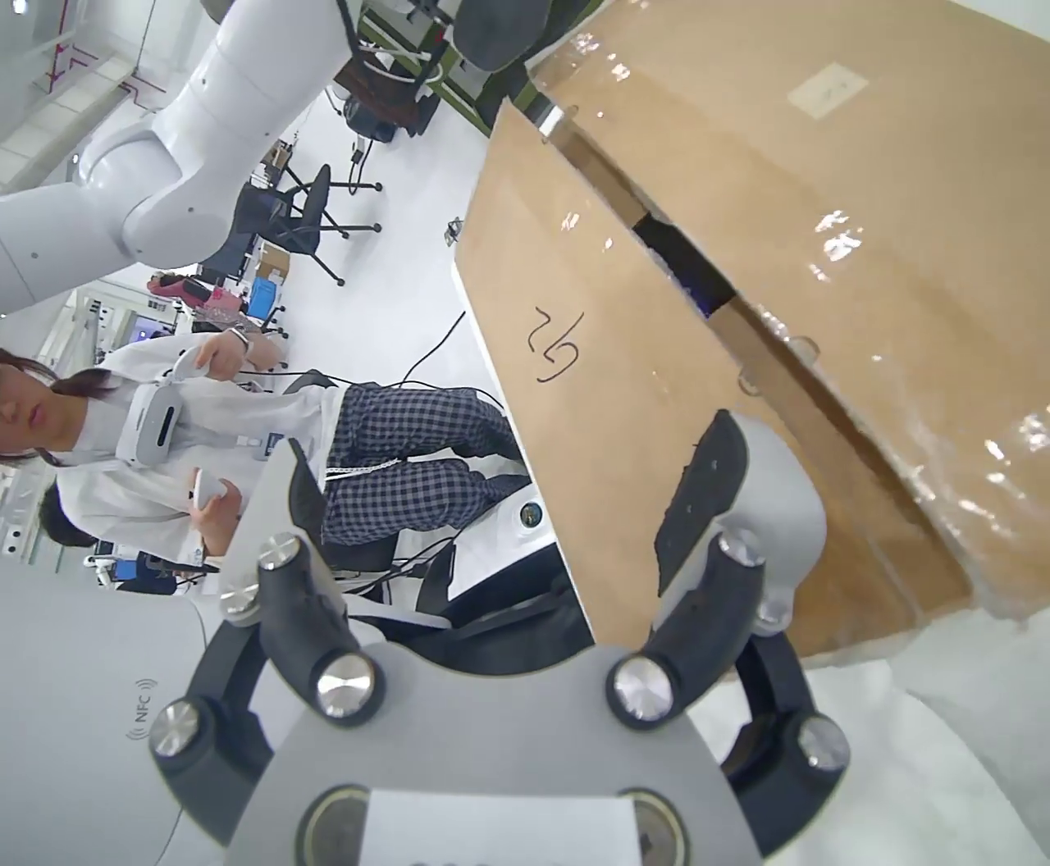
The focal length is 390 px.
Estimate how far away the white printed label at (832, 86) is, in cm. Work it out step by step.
Physical span ≈ 2.0 cm
Edges: (800, 109), (853, 72)
Span in the image = √((853 − 800)² + (109 − 72)²) = 65 px
Depth = focal length × physical span ÷ span in the image = 390 × 2.0 ÷ 65 = 12.0 cm
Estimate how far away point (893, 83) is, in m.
0.109
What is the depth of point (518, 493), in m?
0.792
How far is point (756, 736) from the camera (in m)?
0.064
